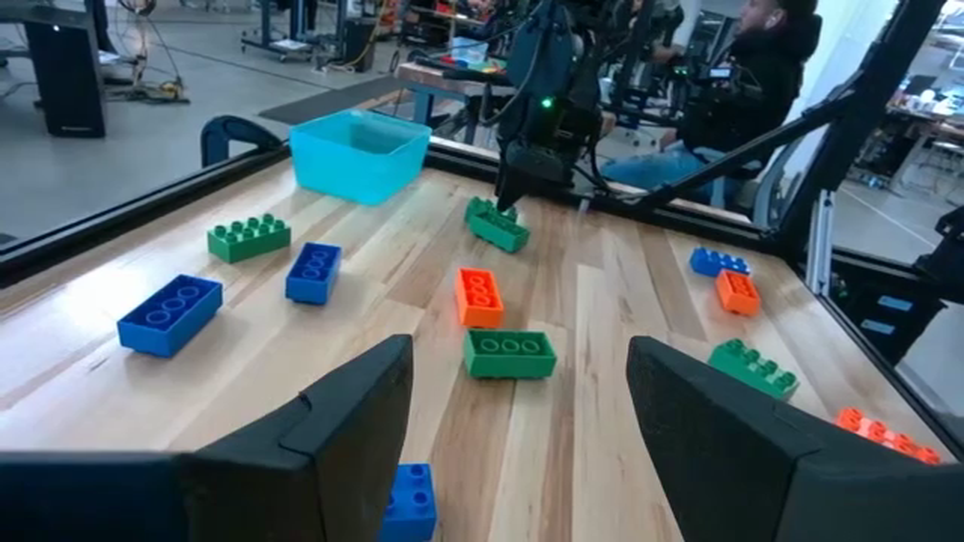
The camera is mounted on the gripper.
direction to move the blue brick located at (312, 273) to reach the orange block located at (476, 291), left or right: right
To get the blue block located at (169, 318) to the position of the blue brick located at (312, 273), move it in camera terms 0.067 m right, 0.030 m up and 0.079 m forward.
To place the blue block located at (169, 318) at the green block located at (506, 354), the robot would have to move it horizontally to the right in the image.
